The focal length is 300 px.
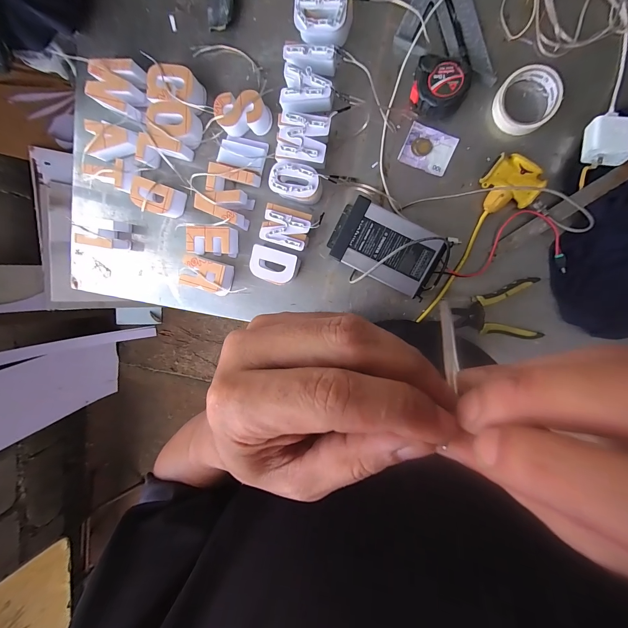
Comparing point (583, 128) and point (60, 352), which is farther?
point (60, 352)

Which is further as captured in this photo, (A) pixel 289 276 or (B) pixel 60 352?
(B) pixel 60 352

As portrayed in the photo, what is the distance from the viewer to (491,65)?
0.50m

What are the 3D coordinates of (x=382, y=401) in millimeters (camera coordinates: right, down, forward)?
(21, 28, 95)

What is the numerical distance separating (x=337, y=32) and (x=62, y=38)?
0.53 metres

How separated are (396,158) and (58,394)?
1754mm

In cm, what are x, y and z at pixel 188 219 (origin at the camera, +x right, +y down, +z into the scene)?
(-25.9, -19.5, 61.8)

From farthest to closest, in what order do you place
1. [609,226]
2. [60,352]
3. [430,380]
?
[60,352] > [609,226] > [430,380]

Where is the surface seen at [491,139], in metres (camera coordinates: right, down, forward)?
(0.306, -0.301, 0.523)

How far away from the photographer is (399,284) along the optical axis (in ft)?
1.69

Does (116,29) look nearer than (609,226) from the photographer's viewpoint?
No

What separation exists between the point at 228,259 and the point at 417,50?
1.576 feet

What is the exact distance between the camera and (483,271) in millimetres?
537

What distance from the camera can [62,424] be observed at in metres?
1.52

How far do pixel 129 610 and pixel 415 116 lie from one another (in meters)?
0.69

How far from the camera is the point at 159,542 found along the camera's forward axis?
228 mm

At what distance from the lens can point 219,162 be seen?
1.824ft

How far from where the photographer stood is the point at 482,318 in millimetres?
542

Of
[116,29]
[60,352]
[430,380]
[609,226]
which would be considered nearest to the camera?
[430,380]

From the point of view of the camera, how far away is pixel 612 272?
19.34 inches

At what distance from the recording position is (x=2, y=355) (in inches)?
46.35

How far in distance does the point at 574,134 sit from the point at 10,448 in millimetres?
2075

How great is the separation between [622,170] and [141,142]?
80.1 cm
